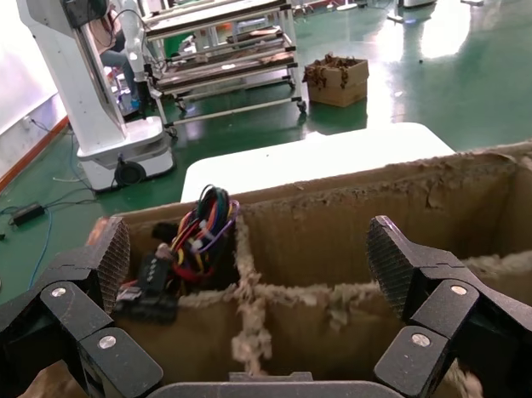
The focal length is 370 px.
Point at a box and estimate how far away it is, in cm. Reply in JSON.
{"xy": [483, 204], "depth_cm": 25.8}
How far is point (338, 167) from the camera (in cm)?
79.6
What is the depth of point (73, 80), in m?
2.189
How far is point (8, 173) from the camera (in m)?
3.253
